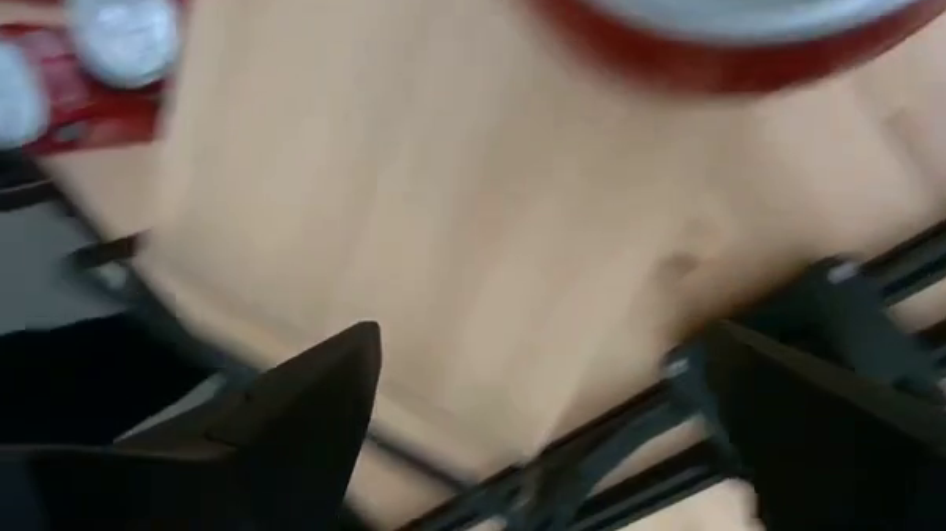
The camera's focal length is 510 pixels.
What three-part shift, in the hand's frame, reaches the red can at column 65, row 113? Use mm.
225 millimetres to the left, 32 millimetres up, 161 millimetres forward
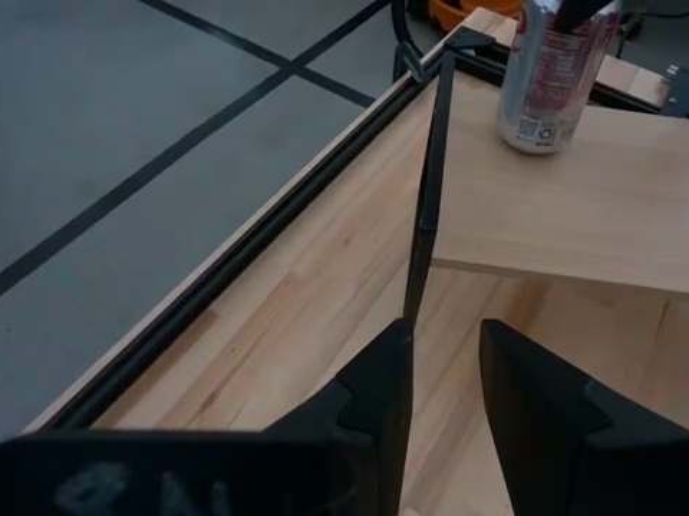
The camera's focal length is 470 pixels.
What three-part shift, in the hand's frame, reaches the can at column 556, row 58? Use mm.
88 millimetres to the right, 78 millimetres up, 241 millimetres forward
